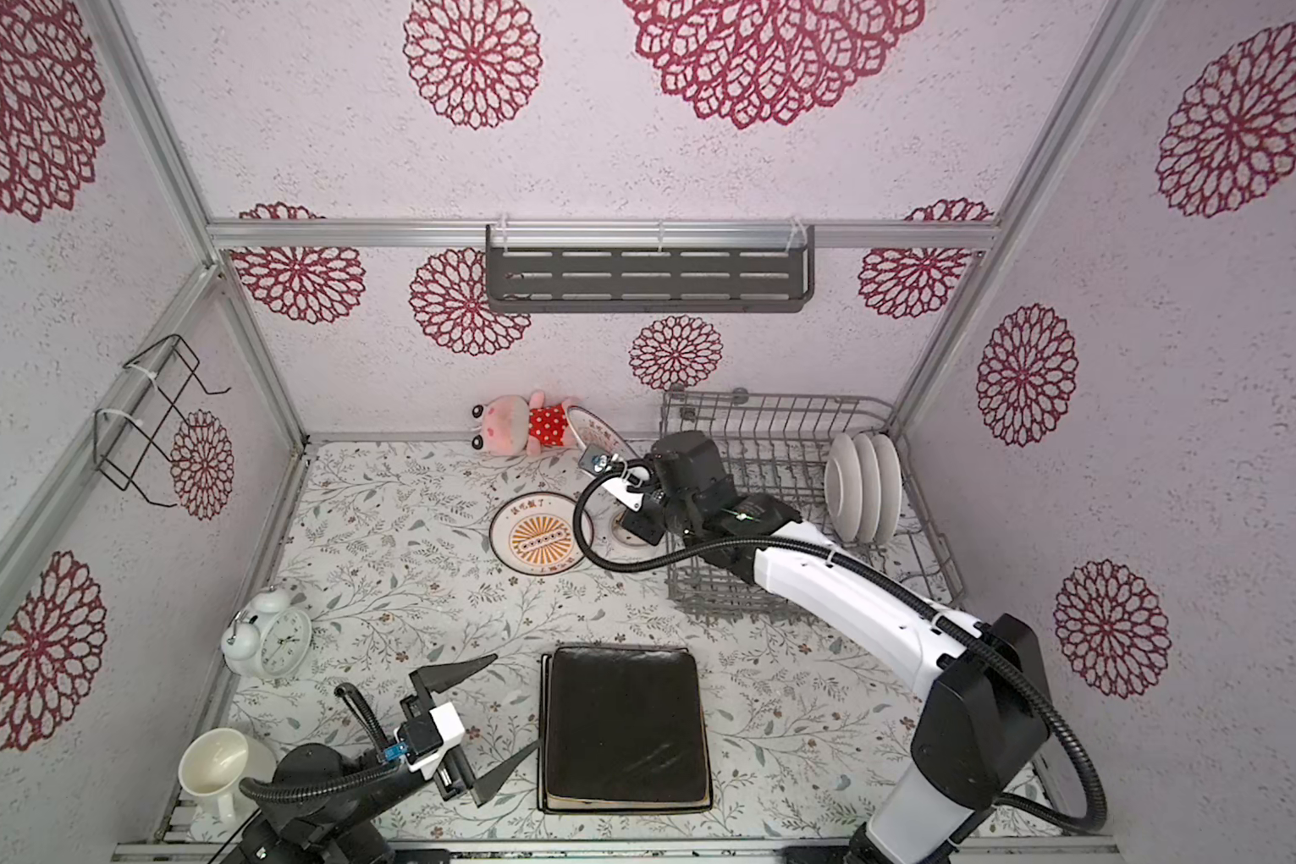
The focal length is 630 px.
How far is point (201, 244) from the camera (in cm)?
93.1
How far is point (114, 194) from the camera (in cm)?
77.7
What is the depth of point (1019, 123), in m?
0.851
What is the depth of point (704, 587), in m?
1.016
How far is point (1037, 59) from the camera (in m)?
0.794
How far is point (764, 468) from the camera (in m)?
1.187
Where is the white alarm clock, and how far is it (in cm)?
(272, 638), 87.2 cm
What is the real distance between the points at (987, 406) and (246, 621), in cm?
117.5
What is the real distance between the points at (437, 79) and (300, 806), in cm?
83.6
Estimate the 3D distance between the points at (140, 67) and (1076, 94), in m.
1.176
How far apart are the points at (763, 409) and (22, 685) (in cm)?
114.9
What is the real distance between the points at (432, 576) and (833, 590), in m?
0.678
